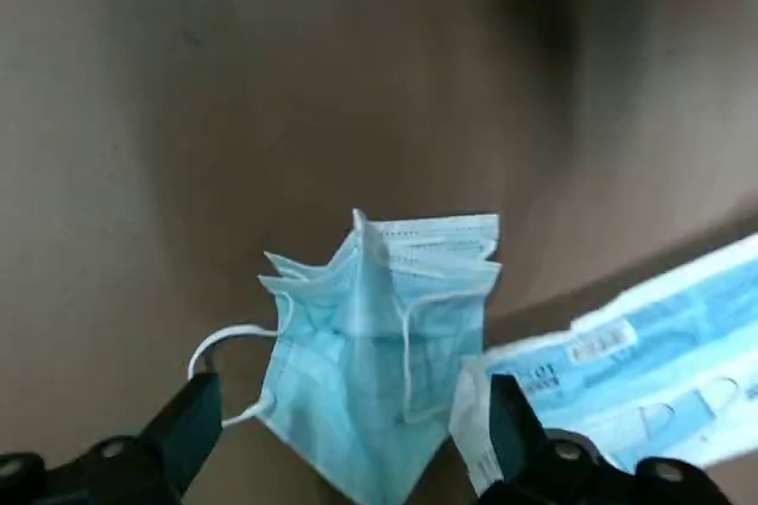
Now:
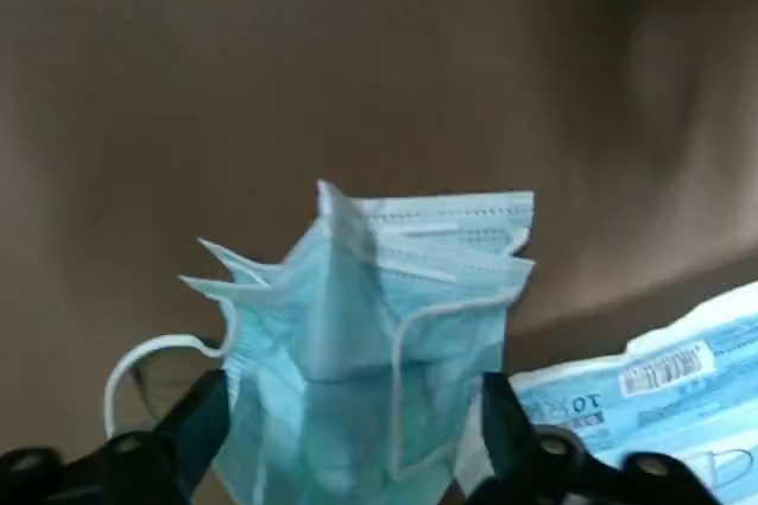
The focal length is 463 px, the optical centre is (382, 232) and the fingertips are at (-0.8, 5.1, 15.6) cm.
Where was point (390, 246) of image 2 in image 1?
[397, 254]
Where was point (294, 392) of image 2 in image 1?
[331, 363]
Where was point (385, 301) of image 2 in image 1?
[396, 293]
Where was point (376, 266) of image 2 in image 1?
[388, 269]
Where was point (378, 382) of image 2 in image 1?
[391, 352]
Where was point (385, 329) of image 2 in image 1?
[397, 314]
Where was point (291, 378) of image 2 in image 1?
[329, 352]
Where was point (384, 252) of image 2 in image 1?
[393, 258]
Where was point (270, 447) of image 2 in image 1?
[313, 403]
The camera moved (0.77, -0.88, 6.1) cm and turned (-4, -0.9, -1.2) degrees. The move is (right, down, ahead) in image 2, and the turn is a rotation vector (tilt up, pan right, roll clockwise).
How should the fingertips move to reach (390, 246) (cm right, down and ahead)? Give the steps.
In image 1: (397, 254)
Lens distortion: small
Without the rotation = (397, 254) rotated by (4, 0.9, 1.2) degrees = (404, 222)
Disparity in y = 222 − 246 = -24 px
Pixels from centre = 222 − 232 = -10 px
Depth = (focal length × move down − pixels from centre × move ahead) / disparity = (463 × (-0.88) − (-10) × 6.1) / (-24) = (-407.44 − (-61)) / (-24) = -346.44 / (-24) = 14.4 cm
Right of the camera = (x − centre x) × depth / focal length = (390 − 382) × 14.4 / 463 = 0.2 cm
Down from the camera = (y − centre y) × depth / focal length = (246 − 232) × 14.4 / 463 = 0.4 cm
From the fingertips = (right, down, depth) − fingertips = (0.2, 0.4, 14.4) − (-0.8, 5.1, 15.6) = (1.0, -4.7, -1.2) cm
Between the fingers? no
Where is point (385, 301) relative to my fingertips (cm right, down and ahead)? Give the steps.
In image 1: (396, 293)
Lens distortion: small
Without the rotation = (396, 293) rotated by (4, 0.9, 1.2) degrees = (402, 261)
Disparity in y = 261 − 301 = -40 px
Pixels from centre = 261 − 232 = 29 px
Depth = (focal length × move down − pixels from centre × move ahead) / disparity = (463 × (-0.88) − 29 × 6.1) / (-40) = (-407.44 − 176.9) / (-40) = -584.34 / (-40) = 14.6 cm
Right of the camera = (x − centre x) × depth / focal length = (385 − 382) × 14.6 / 463 = 0.1 cm
Down from the camera = (y − centre y) × depth / focal length = (301 − 232) × 14.6 / 463 = 2.2 cm
From the fingertips = (right, down, depth) − fingertips = (0.1, 2.2, 14.6) − (-0.8, 5.1, 15.6) = (0.9, -2.9, -1.0) cm
Between the fingers? no
